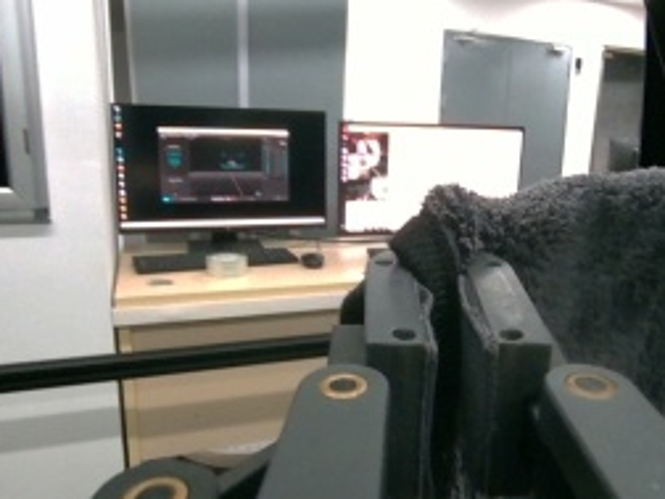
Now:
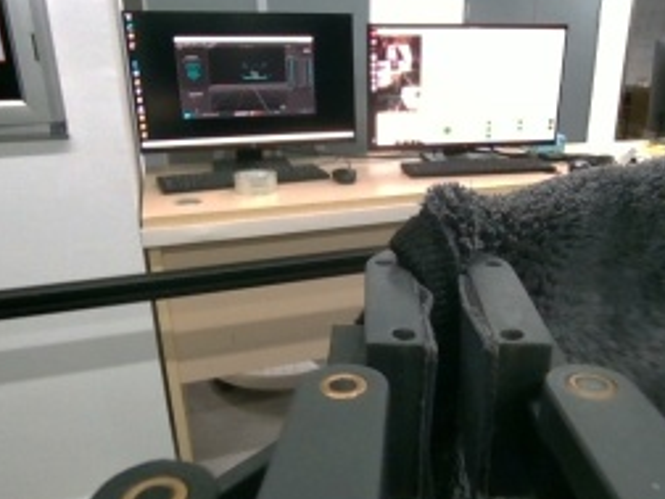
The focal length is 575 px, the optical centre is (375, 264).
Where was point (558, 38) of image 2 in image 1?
[515, 138]
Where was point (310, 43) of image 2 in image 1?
[285, 137]
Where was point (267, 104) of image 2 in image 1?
[243, 190]
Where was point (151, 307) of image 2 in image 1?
[118, 386]
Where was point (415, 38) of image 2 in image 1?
[383, 135]
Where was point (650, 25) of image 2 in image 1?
[615, 117]
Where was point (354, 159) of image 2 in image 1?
[324, 243]
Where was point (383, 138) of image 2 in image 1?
[352, 225]
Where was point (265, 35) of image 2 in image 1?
[244, 128]
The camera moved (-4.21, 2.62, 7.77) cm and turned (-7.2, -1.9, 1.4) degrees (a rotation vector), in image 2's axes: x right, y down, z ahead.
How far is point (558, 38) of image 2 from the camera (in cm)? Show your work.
Match in image 1: (515, 138)
Lens distortion: small
Corrected for the turn = (515, 138) rotated by (7.2, 1.9, -1.4) degrees = (537, 54)
Disparity in x = 537 - 558 = -21 px
Pixels from centre = 537 - 375 = 162 px
Depth = (focal length * move right - pixels from centre * move ahead) / disparity = (575 * (-4.21) - 162 * 7.77) / (-21) = (-2420.75 - 1258.74) / (-21) = -3679.49 / (-21) = 175.2 cm
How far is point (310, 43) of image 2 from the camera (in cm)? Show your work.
Match in image 1: (285, 137)
Lens distortion: small
Corrected for the turn = (285, 137) rotated by (7.2, 1.9, -1.4) degrees = (297, 62)
Disparity in y = 62 - 43 = 19 px
Pixels from centre = 62 - 264 = -202 px
Depth = (focal length * move down - pixels from centre * move ahead) / disparity = (575 * 2.62 - (-202) * 7.77) / 19 = (1506.5 - (-1569.54)) / 19 = 3076.04 / 19 = 161.9 cm
